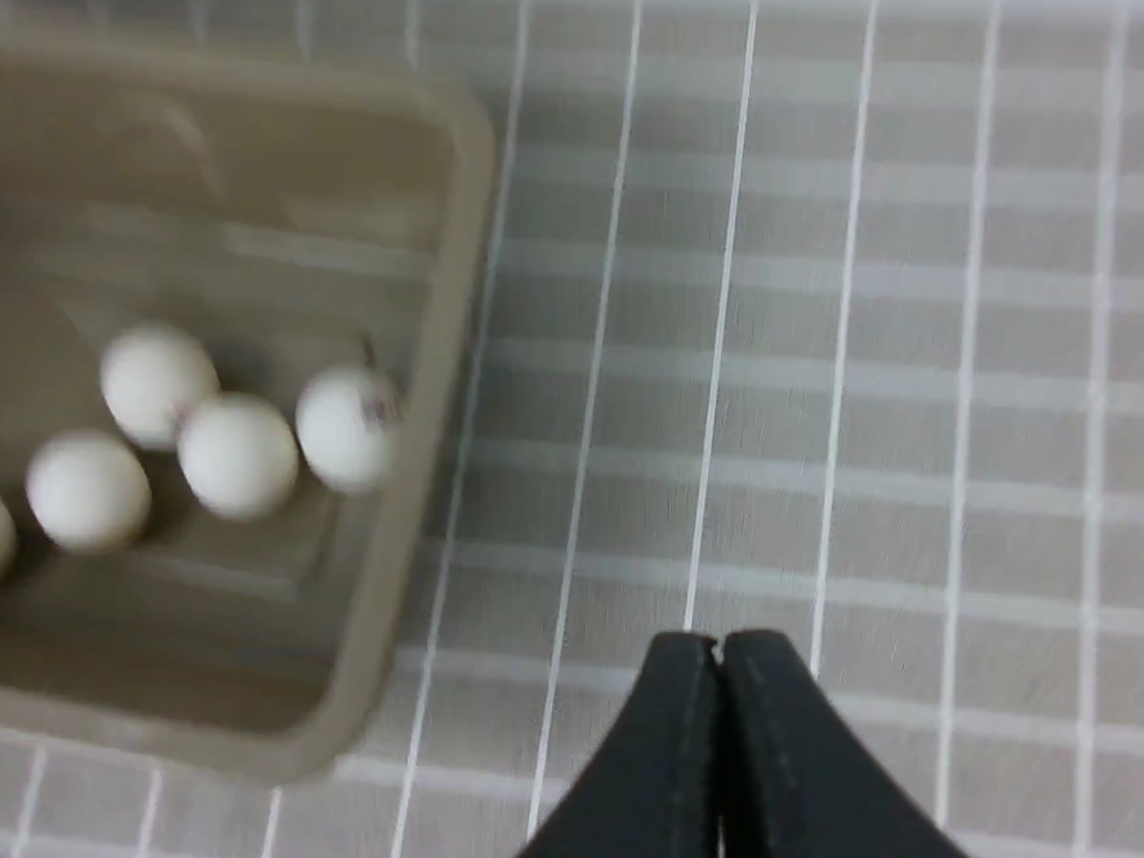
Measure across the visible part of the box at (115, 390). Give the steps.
Physical span ~ 22.8 cm
Edges: (63, 738), (169, 41)
Span in the image = sqrt((169 - 63)**2 + (738 - 41)**2) = 705 px
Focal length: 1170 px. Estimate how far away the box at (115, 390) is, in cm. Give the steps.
Depth = focal length * physical span / span in the image = 1170 * 22.8 / 705 = 37.8 cm
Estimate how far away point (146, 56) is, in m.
0.39
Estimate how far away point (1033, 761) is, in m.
0.42
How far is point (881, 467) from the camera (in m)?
0.46
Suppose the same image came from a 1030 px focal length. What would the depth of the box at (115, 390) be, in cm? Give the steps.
Depth = focal length * physical span / span in the image = 1030 * 22.8 / 705 = 33.3 cm
